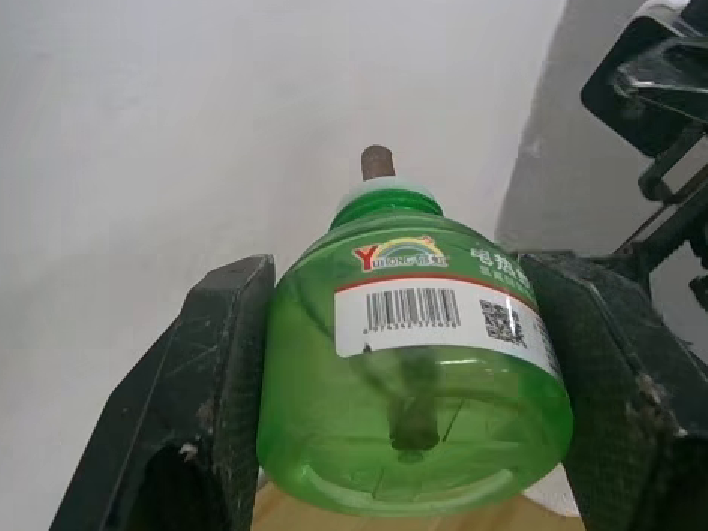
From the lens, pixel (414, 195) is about 103 millimeters away.
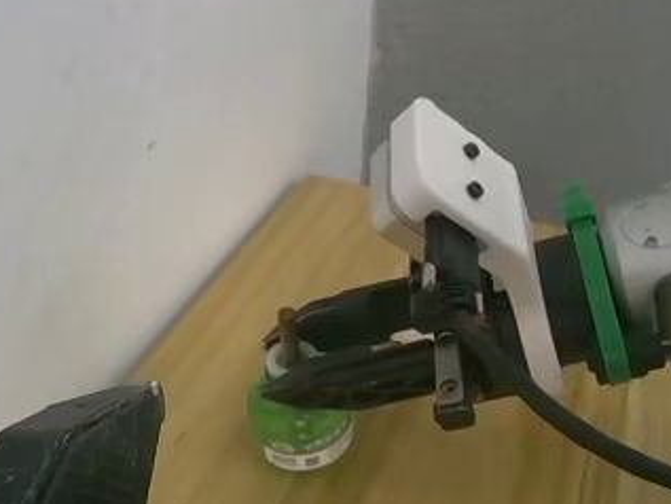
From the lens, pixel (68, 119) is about 321 millimeters away.
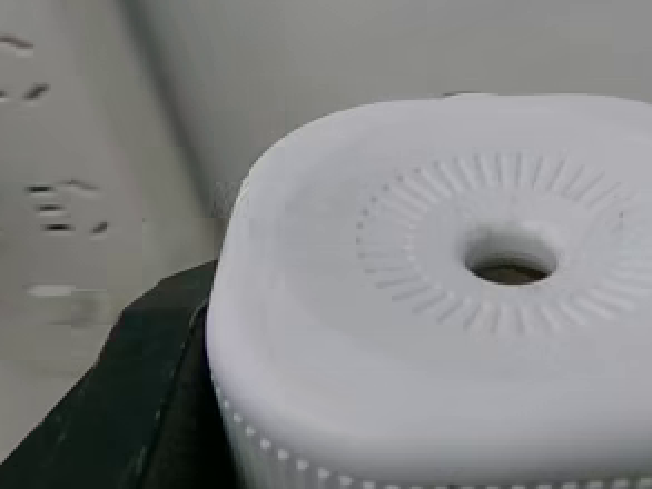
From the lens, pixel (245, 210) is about 88 millimeters away.
